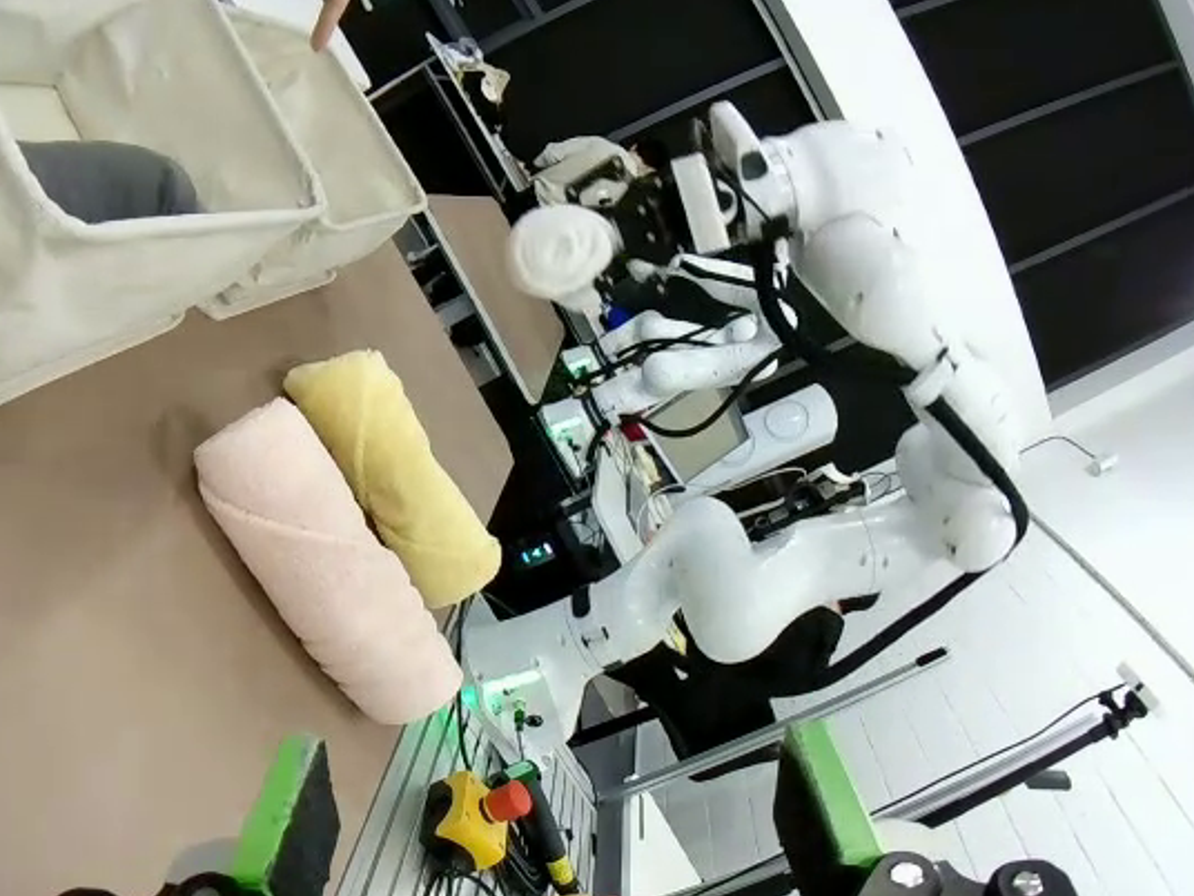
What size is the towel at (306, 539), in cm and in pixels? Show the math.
Physical span ≈ 21.1 cm
Edges: (231, 427), (424, 716)
Span in pixels = √((424 − 231)² + (716 − 427)²) = 348 px
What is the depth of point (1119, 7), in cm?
315.8
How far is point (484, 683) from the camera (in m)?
1.01
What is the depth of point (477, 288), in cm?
198.7
